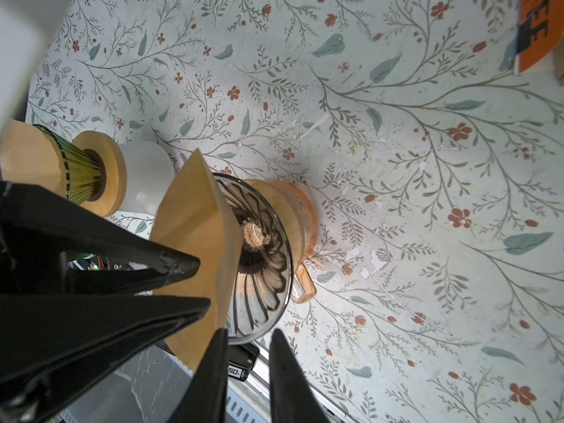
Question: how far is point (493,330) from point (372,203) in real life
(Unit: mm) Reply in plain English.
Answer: A straight line from point (372,203) to point (493,330) would be 154 mm long.

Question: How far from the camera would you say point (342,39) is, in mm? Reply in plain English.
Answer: The camera sees point (342,39) at a depth of 260 mm.

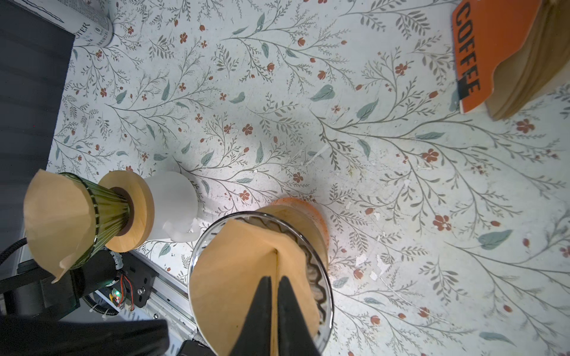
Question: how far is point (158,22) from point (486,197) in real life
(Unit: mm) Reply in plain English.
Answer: A straight line from point (486,197) to point (158,22) would be 549 mm long.

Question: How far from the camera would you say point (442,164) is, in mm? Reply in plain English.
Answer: The camera sees point (442,164) at a depth of 237 mm.

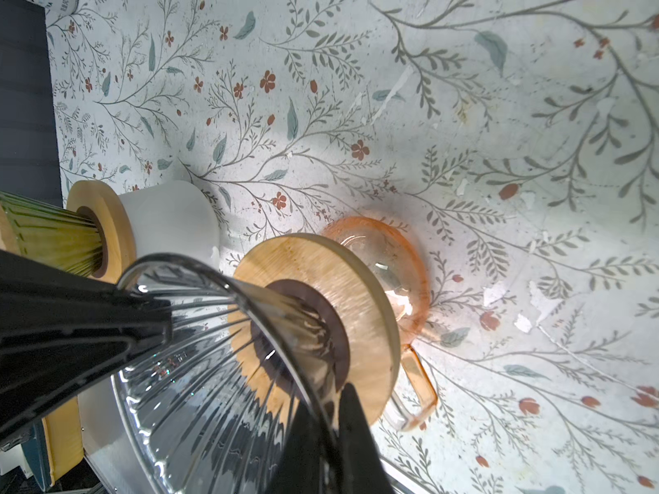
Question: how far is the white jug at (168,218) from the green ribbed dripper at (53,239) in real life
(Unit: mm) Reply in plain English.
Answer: A straight line from the green ribbed dripper at (53,239) to the white jug at (168,218) would be 77 mm long.

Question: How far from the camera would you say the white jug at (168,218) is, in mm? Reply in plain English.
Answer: The camera sees the white jug at (168,218) at a depth of 254 mm.

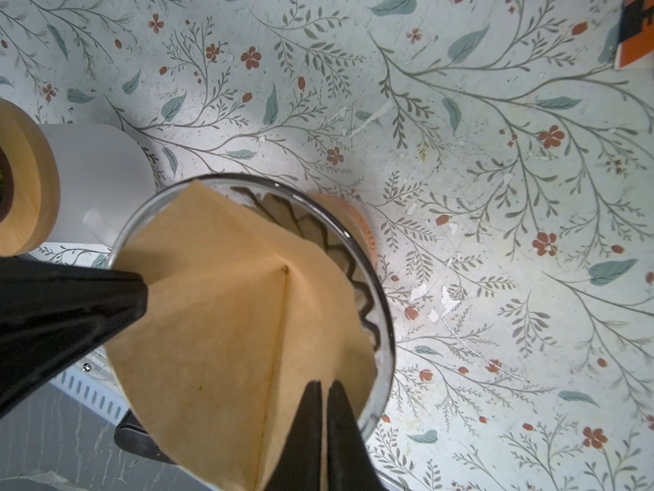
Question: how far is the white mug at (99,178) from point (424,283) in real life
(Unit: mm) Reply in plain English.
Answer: A straight line from point (424,283) to the white mug at (99,178) would be 270 mm long.

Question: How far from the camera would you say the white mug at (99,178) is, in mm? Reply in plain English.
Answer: The camera sees the white mug at (99,178) at a depth of 206 mm.

